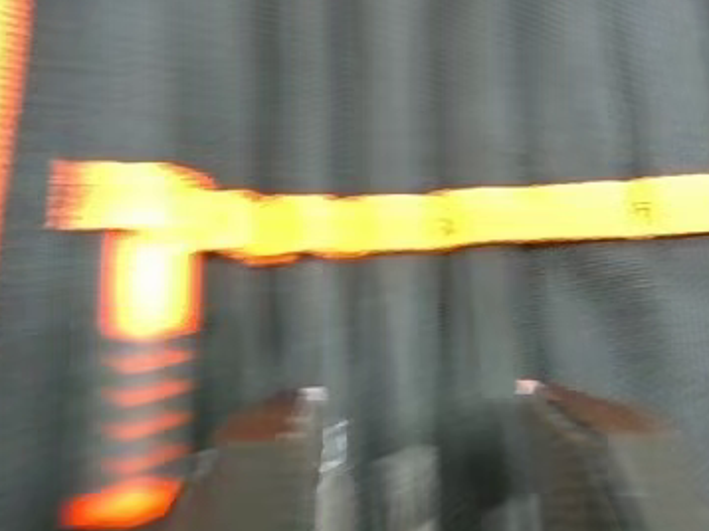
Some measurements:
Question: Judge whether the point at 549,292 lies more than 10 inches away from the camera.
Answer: No

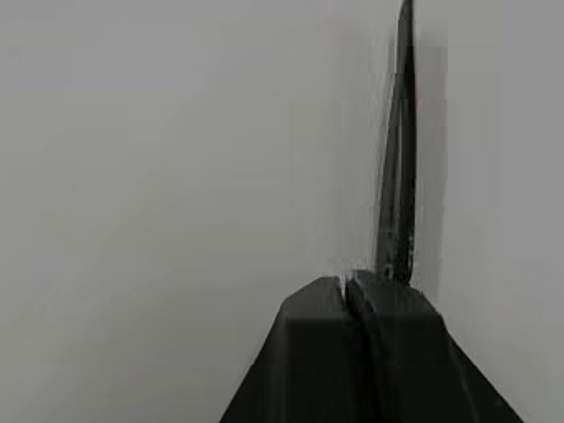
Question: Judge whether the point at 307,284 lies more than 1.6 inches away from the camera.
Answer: Yes

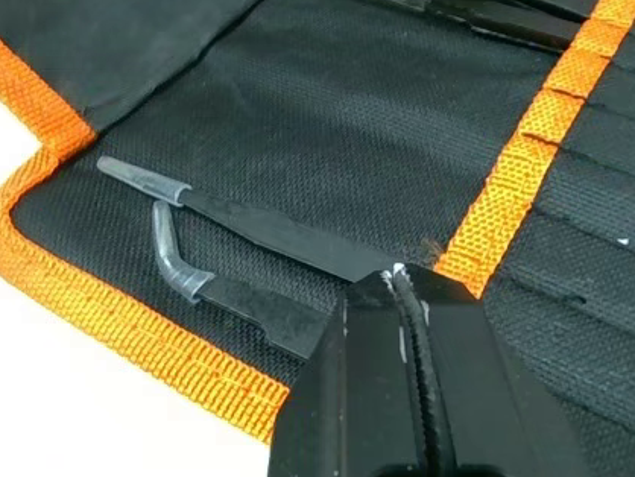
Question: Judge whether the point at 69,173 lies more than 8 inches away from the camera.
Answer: No

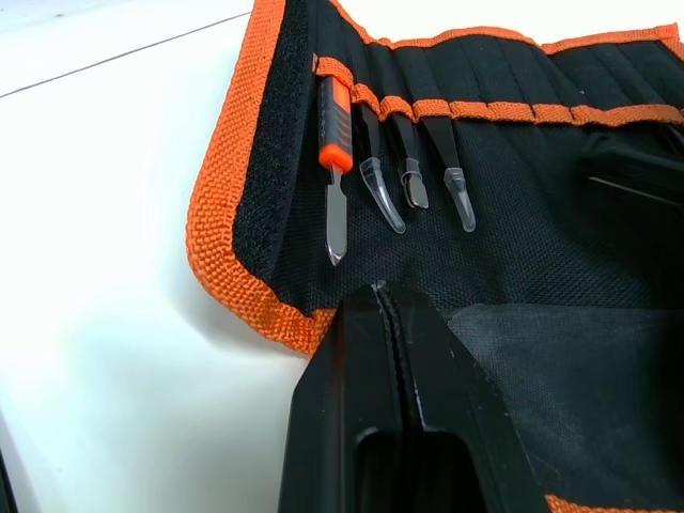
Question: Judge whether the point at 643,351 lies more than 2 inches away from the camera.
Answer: Yes

